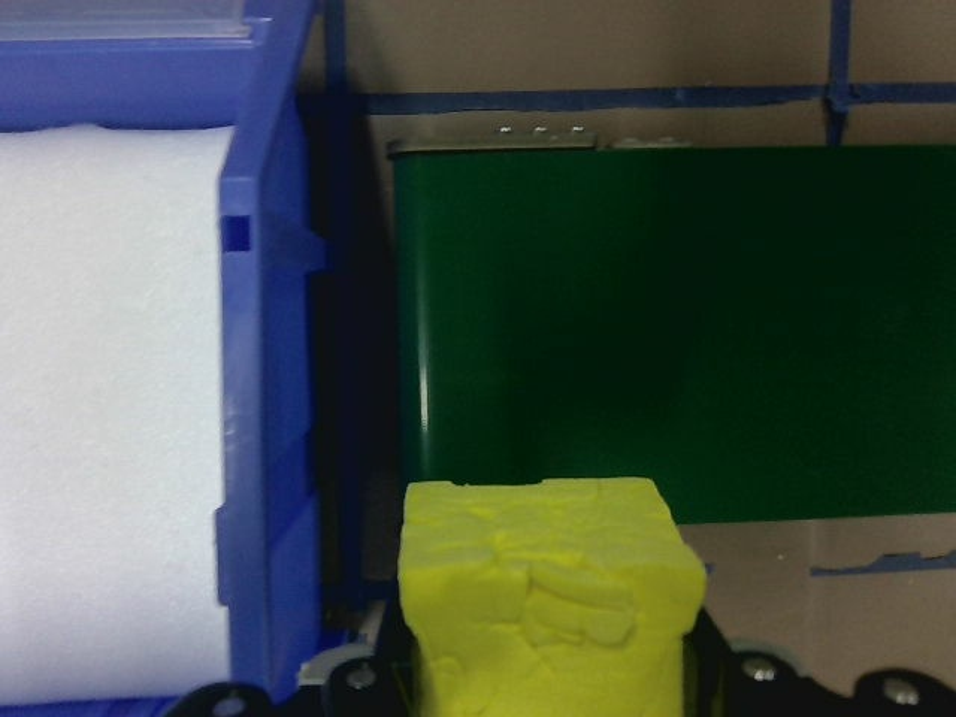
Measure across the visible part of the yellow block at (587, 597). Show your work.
Real span ≈ 5.7 cm
Endpoints: (399, 597), (704, 597)
Span in pixels = 704 - 399 = 305 px
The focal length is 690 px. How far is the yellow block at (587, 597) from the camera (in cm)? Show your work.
Depth = focal length × real span / span in pixels = 690 × 5.7 / 305 = 12.9 cm
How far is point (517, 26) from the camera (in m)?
0.322
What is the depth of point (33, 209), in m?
0.300
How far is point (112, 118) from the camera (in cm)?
29.7
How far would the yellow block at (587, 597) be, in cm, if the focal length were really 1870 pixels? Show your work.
Depth = focal length × real span / span in pixels = 1870 × 5.7 / 305 = 34.9 cm
